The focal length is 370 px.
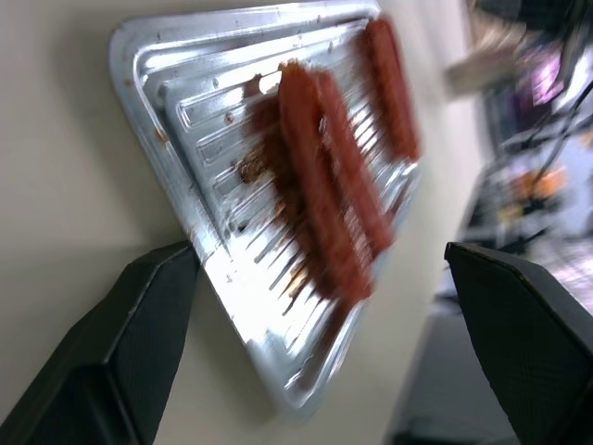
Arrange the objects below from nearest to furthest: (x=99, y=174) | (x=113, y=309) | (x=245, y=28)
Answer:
1. (x=113, y=309)
2. (x=99, y=174)
3. (x=245, y=28)

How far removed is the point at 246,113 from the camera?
121mm

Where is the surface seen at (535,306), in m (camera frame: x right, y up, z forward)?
(0.043, -0.015, 0.065)

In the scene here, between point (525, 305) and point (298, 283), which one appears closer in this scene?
point (525, 305)

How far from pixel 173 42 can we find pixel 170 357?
8.3cm

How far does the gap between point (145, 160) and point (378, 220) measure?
88 millimetres

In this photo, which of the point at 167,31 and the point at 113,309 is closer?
the point at 113,309

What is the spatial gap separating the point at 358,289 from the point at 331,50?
11.9cm

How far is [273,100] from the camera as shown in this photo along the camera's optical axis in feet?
0.430

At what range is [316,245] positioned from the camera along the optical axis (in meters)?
0.141

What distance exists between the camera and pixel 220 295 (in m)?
0.102

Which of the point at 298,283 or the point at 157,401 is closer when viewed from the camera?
the point at 157,401

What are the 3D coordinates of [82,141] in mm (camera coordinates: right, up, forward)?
(-51, 20, 86)

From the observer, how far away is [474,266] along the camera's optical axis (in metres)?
0.085

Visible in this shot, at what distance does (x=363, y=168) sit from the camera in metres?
0.137

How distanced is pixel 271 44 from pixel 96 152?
0.079 metres

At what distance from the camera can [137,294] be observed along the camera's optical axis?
0.065 m

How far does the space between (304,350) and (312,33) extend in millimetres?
139

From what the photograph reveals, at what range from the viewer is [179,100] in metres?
0.099

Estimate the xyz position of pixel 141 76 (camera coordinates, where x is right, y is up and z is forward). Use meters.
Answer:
(-0.040, 0.038, 0.093)

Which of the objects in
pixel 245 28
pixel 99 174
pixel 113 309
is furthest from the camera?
pixel 245 28

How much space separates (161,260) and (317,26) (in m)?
0.146

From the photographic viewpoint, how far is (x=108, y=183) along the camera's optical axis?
9.2 centimetres
